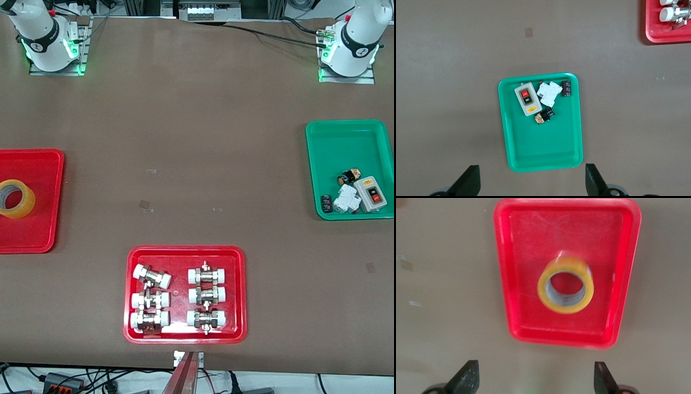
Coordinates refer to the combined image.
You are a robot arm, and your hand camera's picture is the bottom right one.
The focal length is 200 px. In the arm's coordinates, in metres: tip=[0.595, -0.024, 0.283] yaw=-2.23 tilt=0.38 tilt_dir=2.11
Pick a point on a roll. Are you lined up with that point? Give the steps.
Roll: pixel (565, 285)
Spot straight below the gripper: (562, 269)
Offset right in the picture ~ 0.004 m
Offset up in the picture ~ -0.058 m
Picture right, in the arm's axes = (cos(yaw), sin(yaw)) = (cos(-2.23), sin(-2.23)) = (-0.612, -0.790)
Picture up, in the arm's axes = (-sin(yaw), cos(yaw)) = (0.790, -0.612)
Move = offset right * picture right + offset up * picture up = 0.004 * (-0.612, -0.790) + (-0.058) * (0.790, -0.612) = (-0.048, 0.032) m
Goal = tip + move = (0.595, -0.024) + (-0.048, 0.032) = (0.547, 0.008) m
Length of the move = sqrt((-0.048)**2 + 0.032**2) = 0.058 m
Lined up (within 0.02 m)? 0.058 >= 0.02, so no
